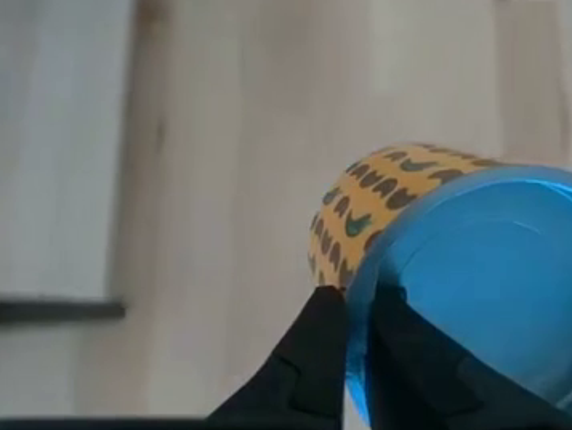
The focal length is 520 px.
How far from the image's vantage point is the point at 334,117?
0.365 meters

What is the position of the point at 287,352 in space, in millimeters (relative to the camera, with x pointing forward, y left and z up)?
(74, 0, -20)

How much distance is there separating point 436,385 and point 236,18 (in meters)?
0.353

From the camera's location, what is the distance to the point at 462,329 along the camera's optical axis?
114mm

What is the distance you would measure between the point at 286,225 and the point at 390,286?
24.4 cm

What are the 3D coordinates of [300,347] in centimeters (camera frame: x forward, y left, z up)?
(7.6, -0.2, -1.9)

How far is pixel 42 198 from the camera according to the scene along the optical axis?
0.296 meters

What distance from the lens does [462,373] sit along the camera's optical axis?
0.068 metres

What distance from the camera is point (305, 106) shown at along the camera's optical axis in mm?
365

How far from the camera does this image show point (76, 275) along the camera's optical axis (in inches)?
11.37

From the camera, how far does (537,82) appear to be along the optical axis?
1.250 feet

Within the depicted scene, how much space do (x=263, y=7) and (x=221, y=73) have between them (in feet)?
0.195

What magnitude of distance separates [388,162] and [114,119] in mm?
228

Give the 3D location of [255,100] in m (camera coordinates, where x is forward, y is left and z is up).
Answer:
(0.363, 0.021, 0.079)

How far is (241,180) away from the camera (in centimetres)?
35.1

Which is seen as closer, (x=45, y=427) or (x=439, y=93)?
(x=45, y=427)

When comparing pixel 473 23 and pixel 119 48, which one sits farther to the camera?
pixel 473 23

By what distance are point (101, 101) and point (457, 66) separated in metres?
0.248

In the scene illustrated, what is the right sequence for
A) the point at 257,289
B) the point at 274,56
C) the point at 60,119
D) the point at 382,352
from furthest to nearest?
the point at 274,56 > the point at 257,289 > the point at 60,119 > the point at 382,352

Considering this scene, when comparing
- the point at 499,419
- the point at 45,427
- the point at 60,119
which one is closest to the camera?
the point at 45,427

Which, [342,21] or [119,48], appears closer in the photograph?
[119,48]

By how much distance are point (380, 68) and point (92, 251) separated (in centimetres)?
23.2

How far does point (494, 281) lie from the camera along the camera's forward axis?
0.114m
